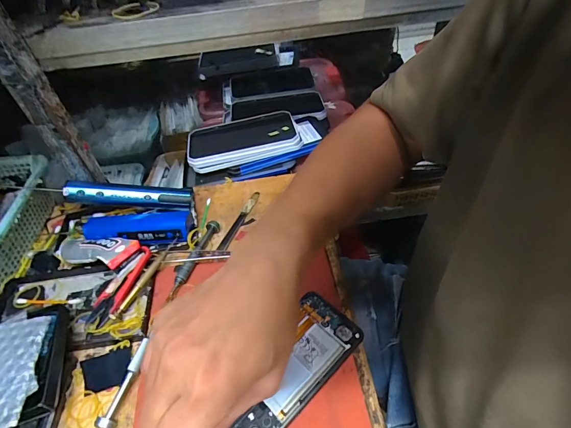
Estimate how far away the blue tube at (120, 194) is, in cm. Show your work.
Endpoints: (62, 191), (193, 200)
Physical size ≈ 17.4 cm
Size in pixels = √((193 − 62)² + (200 − 191)²) = 131 px
Focal length ≈ 350 px
Distance = focal length × physical size / size in pixels = 350 × 17.4 / 131 = 46.5 cm
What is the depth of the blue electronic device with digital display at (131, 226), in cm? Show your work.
Endpoints: (82, 233), (194, 225)
Physical size ≈ 14.1 cm
Size in pixels = √((194 − 82)² + (233 − 225)²) = 112 px
Distance = focal length × physical size / size in pixels = 350 × 14.1 / 112 = 44.1 cm
